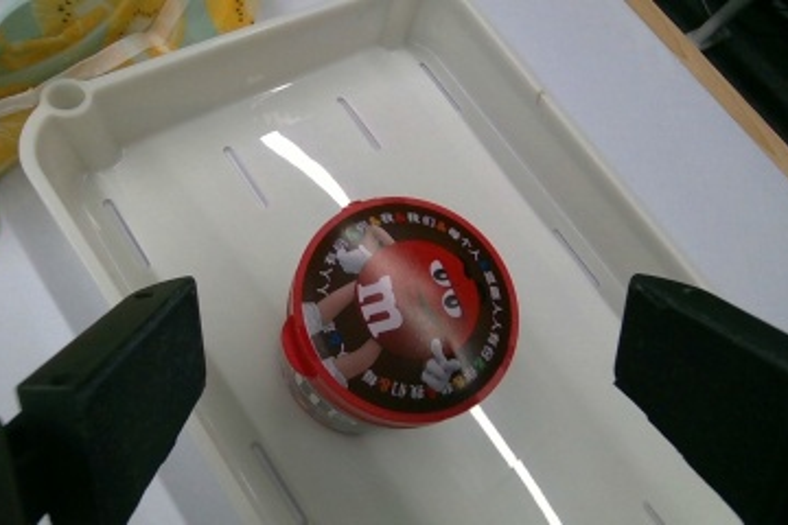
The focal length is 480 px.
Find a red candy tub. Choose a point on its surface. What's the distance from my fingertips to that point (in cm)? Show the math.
Where the fingertips would meet: pixel (404, 290), depth: about 11.2 cm
Red candy tub: pixel (397, 333), depth: about 12.4 cm
Ahead = object depth - fingertip depth = 12.4 - 11.2 = 1.2 cm
Right of the fingertips: about -0.1 cm
Down from the fingertips: about 1.2 cm
Total distance = sqrt(ahead^2 + right^2 + down^2) = sqrt(1.2^2 + (-0.1)^2 + 1.2^2) = 1.7 cm
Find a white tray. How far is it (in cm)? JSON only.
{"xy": [195, 156], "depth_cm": 21.2}
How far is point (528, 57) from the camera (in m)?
0.285
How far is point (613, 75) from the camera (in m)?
0.297
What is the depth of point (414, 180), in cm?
23.3
